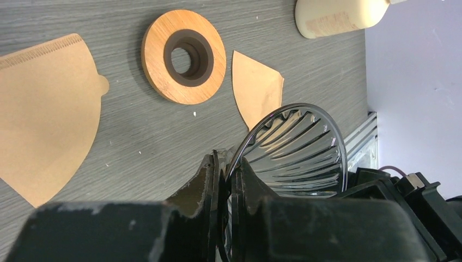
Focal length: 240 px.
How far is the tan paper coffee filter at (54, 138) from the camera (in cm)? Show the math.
Physical span ≈ 13.7 cm
Endpoints: (54, 40), (54, 195)
Span in the image = 195 - 40 = 155 px
Depth = focal length * physical span / span in the image = 240 * 13.7 / 155 = 21.2 cm
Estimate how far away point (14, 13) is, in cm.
18.3
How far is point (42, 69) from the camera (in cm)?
19.7
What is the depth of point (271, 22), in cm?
36.4
